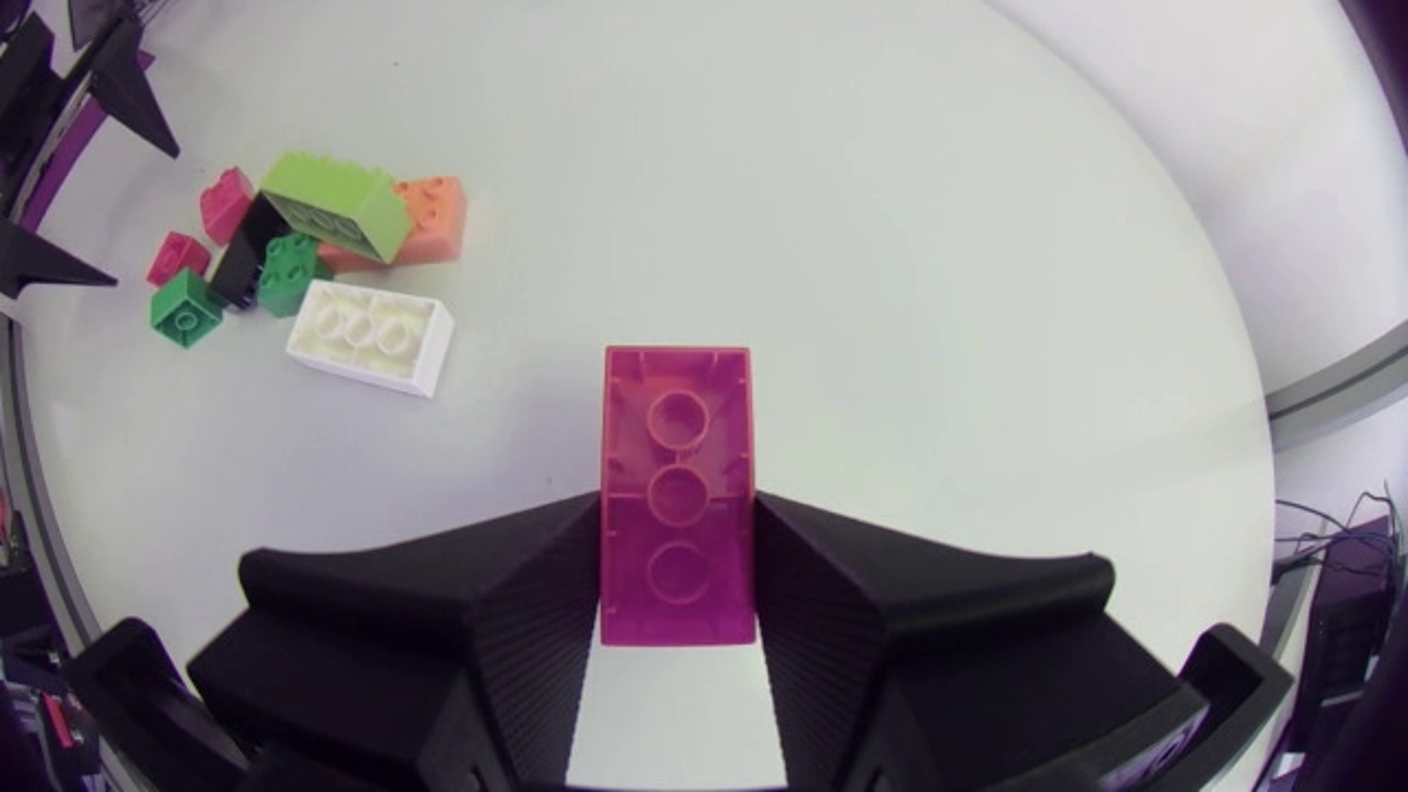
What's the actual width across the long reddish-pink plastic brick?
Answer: The long reddish-pink plastic brick: about 3.4 cm.
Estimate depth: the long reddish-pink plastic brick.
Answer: 10.9 cm, roughly.
